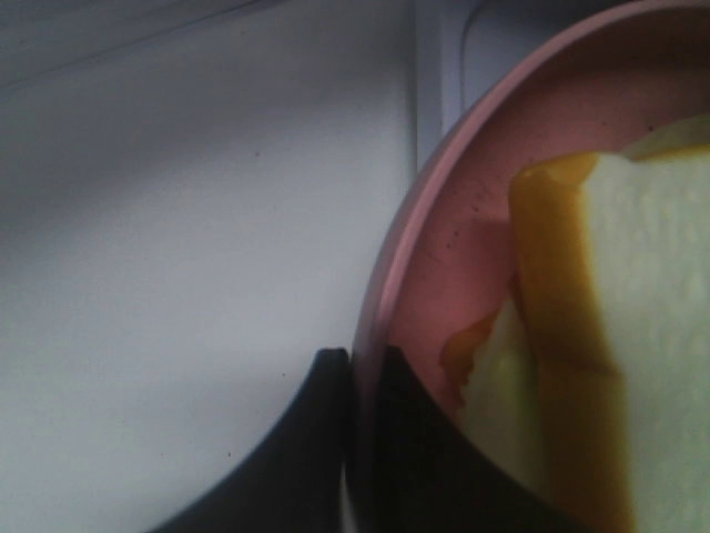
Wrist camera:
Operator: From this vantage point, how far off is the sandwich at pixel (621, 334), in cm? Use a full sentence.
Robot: Looking through the camera, the sandwich at pixel (621, 334) is about 12 centimetres away.
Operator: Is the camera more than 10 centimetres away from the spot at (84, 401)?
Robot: Yes.
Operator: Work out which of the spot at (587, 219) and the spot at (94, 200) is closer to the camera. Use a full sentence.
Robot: In the comparison between the spot at (587, 219) and the spot at (94, 200), the closer to the camera is the spot at (587, 219).
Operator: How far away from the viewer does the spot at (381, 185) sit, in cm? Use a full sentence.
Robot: Seen from the camera, the spot at (381, 185) lies at a depth of 27 centimetres.
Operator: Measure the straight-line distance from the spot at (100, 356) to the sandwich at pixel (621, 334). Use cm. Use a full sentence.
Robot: distance from the spot at (100, 356) to the sandwich at pixel (621, 334) is roughly 20 centimetres
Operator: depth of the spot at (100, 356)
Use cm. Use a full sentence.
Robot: The spot at (100, 356) appears at a camera distance of 23 centimetres.
